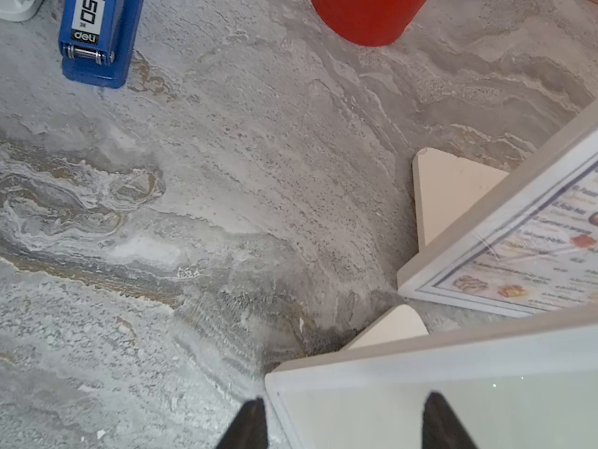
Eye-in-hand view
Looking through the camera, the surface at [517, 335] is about 10.6 centimetres away.
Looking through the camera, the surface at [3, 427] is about 21.5 centimetres away.
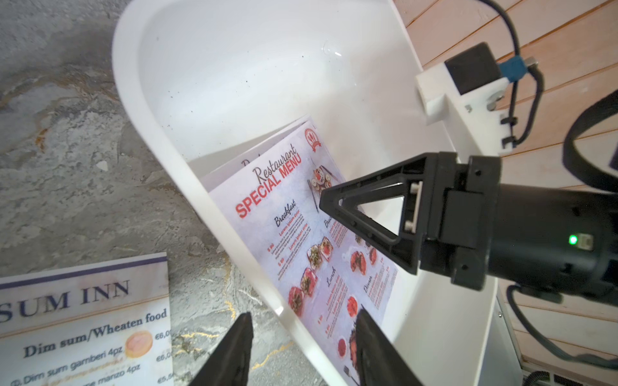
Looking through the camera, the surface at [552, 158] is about 31.8 centimetres away.
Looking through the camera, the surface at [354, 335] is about 20.4 centimetres away.
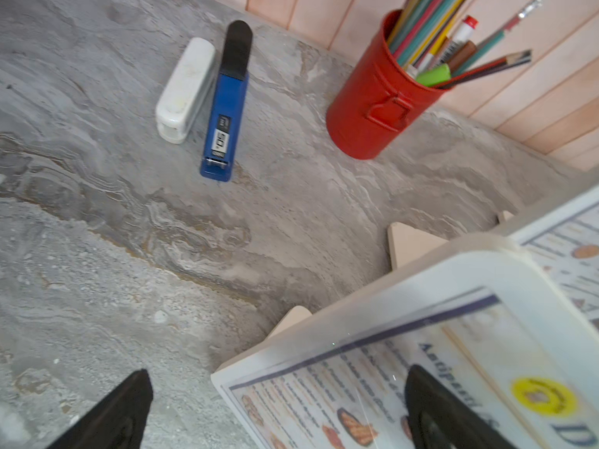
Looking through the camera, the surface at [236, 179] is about 27.8 centimetres away.
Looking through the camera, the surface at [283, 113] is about 32.8 centimetres away.
